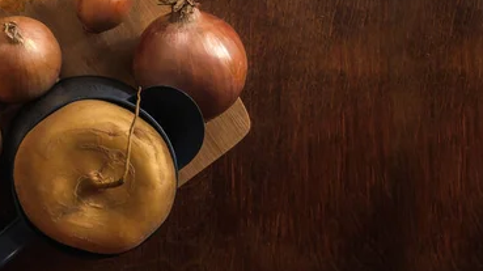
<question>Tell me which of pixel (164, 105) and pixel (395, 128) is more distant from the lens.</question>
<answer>Pixel (395, 128).</answer>
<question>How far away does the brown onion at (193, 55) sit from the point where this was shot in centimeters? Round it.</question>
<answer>98 cm.</answer>
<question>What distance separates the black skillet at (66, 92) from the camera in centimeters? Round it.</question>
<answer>100 cm.</answer>
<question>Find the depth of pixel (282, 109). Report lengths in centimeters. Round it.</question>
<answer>109 cm.</answer>
